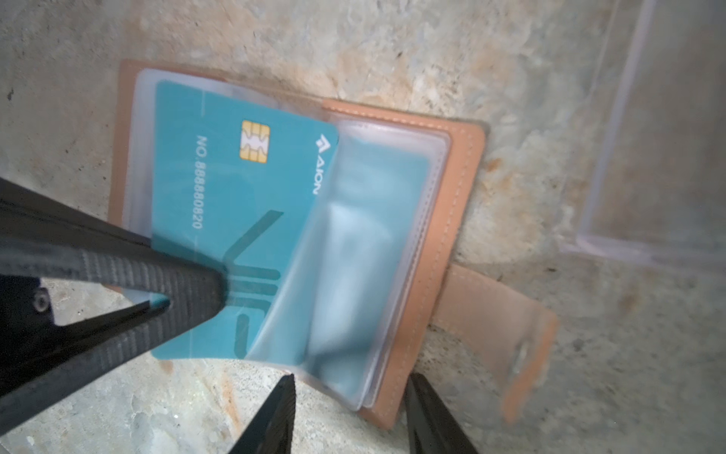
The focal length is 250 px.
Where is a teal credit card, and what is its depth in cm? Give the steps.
Pixel: (243, 158)
Endpoints: (240, 358), (247, 102)
Span in pixels = √((247 - 240)² + (358 - 102)²) = 256 px
Real span ≈ 9.0 cm
Distance from the camera = focal length × real span / span in pixels = 250 × 9.0 / 256 = 8.8 cm
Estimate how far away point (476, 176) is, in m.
0.087
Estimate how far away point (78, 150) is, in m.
0.144
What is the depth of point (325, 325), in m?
0.104
